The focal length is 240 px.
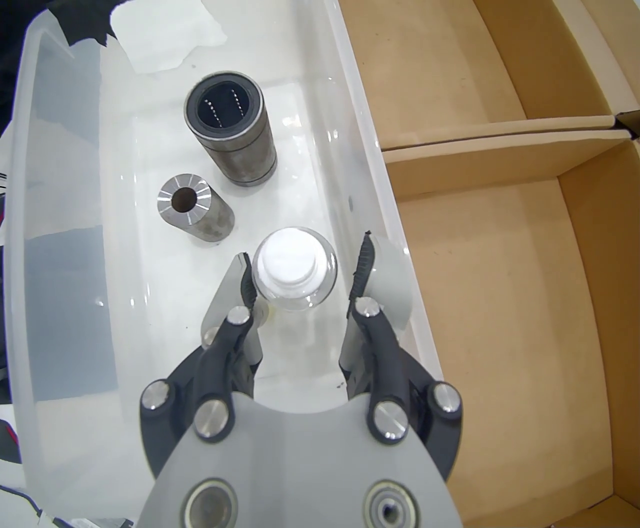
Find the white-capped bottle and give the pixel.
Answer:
(294, 269)

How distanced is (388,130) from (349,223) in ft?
0.36

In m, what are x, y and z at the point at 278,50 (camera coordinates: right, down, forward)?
(-0.031, -0.185, 0.210)

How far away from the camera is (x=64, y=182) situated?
215 millimetres

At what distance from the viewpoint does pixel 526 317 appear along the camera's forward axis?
0.631 feet

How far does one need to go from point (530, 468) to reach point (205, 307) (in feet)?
1.01

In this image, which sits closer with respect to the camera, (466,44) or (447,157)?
(447,157)

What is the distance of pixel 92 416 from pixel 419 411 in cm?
26.6

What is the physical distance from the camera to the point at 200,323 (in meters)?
0.20

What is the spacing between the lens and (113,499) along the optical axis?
179 millimetres

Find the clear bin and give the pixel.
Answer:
(369, 164)

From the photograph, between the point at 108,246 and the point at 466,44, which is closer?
the point at 108,246

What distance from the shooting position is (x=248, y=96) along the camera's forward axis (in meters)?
0.15

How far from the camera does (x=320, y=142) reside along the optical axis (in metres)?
0.21

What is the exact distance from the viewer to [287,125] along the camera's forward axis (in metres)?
0.22

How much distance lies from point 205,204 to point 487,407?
26.7 centimetres

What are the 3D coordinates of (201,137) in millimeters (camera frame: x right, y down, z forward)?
(-68, -71, 144)

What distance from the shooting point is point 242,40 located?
208 mm
